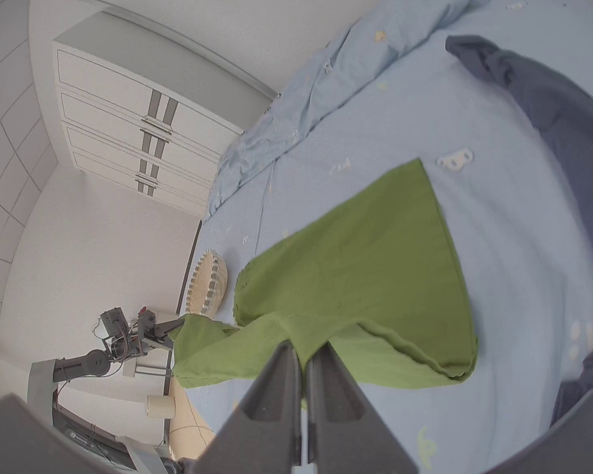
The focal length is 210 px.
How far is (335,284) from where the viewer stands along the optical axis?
12.11 inches

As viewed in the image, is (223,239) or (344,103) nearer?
(344,103)

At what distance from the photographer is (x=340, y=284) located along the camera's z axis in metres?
0.30

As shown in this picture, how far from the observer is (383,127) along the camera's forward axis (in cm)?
35.5

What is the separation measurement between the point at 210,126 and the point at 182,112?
0.685 feet

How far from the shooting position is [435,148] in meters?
0.26

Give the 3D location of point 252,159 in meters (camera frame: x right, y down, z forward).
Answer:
(-0.181, -0.318, 0.821)

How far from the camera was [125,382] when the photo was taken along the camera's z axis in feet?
7.22

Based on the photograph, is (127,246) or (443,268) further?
(127,246)

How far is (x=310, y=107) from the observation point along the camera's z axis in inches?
21.88

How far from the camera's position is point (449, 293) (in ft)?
0.62

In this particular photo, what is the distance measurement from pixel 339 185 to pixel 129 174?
2.32 m

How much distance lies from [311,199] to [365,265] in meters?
0.23

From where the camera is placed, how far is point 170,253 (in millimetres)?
2957

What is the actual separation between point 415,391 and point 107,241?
368.9 centimetres

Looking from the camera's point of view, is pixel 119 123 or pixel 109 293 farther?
pixel 109 293

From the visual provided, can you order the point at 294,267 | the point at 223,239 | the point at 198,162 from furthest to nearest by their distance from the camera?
the point at 198,162, the point at 223,239, the point at 294,267

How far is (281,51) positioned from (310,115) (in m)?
1.12

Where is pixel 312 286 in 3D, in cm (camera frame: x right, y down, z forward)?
(2.7, 8.1, 33.7)

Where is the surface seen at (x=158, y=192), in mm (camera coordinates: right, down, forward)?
(-1525, -491, 2051)

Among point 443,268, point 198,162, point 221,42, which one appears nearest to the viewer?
point 443,268

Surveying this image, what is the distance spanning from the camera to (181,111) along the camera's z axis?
113.1 centimetres

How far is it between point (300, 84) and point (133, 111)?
1.27 metres
